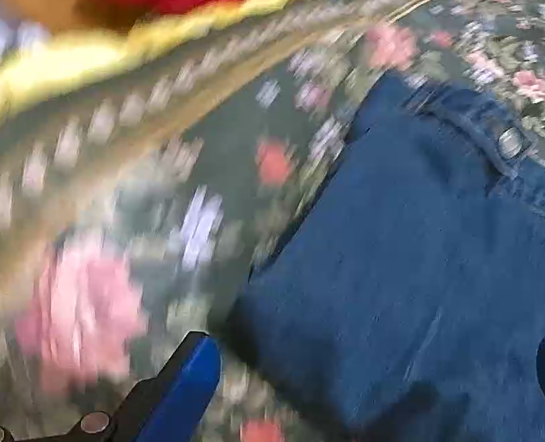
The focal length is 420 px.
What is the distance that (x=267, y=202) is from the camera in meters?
0.190

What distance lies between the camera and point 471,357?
0.182m

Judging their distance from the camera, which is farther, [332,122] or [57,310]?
[332,122]

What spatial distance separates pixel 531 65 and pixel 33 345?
520mm

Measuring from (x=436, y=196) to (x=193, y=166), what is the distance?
0.422 ft

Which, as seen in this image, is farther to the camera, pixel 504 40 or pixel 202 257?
pixel 504 40

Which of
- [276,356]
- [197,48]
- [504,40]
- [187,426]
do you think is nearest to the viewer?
[187,426]

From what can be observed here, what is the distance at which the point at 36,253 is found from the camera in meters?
0.141

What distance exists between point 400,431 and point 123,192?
6.31 inches

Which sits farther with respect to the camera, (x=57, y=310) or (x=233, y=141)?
(x=233, y=141)

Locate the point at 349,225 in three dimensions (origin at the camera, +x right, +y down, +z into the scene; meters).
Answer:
(0.035, 0.002, 0.189)

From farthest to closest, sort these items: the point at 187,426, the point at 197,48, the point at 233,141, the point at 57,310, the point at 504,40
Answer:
1. the point at 504,40
2. the point at 197,48
3. the point at 233,141
4. the point at 57,310
5. the point at 187,426

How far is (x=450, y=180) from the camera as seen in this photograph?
21.7 centimetres

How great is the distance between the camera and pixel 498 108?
0.703 ft

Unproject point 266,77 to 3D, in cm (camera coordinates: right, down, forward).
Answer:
(-0.6, -7.7, 21.6)

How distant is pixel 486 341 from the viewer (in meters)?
0.189

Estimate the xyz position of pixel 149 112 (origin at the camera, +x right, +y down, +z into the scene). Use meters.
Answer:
(-0.058, -0.048, 0.181)

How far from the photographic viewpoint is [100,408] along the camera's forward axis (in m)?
0.138

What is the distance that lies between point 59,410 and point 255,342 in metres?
0.086

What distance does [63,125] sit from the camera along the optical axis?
0.522ft

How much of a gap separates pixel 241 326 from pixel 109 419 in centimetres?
9.0

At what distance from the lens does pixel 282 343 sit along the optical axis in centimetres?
16.1

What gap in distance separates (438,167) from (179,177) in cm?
13.9
